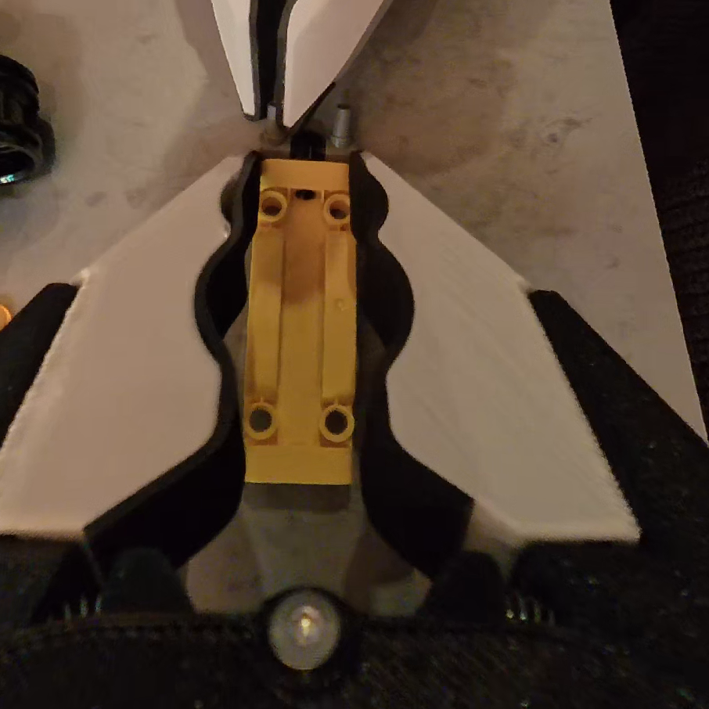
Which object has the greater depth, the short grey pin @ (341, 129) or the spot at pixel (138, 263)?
The short grey pin @ (341, 129), I'd say.
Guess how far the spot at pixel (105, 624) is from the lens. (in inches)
Estimated at 2.2 inches.
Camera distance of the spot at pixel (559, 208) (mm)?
Approximately 162 millimeters.
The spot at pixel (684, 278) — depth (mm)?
I'd say 169 millimeters.
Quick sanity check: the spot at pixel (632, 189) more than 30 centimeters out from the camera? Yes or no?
No
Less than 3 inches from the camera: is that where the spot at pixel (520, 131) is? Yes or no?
No
